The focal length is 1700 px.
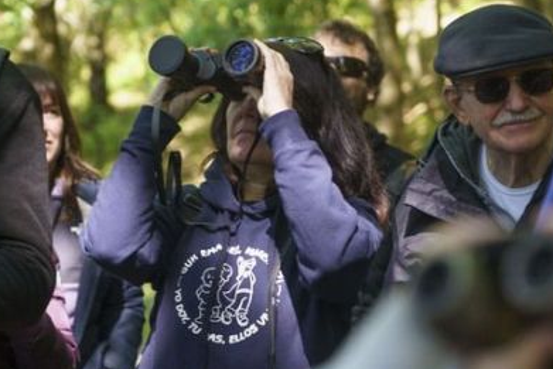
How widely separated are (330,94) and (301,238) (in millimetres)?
760

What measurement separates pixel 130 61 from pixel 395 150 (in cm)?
3204

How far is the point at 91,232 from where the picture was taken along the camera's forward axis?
5562mm

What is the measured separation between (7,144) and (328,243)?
110 centimetres

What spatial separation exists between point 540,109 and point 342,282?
2.52 ft

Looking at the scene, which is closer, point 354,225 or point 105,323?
point 354,225

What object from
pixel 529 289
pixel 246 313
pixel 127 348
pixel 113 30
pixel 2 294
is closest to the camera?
pixel 529 289

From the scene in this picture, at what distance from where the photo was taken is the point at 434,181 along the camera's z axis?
4.94m

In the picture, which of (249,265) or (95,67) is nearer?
(249,265)

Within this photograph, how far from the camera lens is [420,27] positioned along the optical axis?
111 ft

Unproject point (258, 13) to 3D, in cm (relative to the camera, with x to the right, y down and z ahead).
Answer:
(-20, -181, 1809)

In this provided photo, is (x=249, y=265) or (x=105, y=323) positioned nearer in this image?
(x=249, y=265)

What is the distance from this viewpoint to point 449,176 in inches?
195

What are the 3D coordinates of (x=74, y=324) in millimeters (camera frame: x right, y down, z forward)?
(-831, 576, 6982)

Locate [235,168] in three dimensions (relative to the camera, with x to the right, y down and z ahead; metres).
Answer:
(-0.13, -0.05, 5.47)

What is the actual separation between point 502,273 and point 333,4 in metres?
18.3

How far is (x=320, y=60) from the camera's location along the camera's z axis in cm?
568

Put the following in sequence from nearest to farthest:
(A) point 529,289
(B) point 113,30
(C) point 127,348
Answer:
1. (A) point 529,289
2. (C) point 127,348
3. (B) point 113,30

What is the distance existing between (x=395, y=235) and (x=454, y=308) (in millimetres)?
3928

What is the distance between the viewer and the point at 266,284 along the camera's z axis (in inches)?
199

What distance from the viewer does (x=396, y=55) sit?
57.9 feet

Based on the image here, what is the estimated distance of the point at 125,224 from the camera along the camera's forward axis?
5.35 meters

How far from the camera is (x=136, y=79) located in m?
36.5
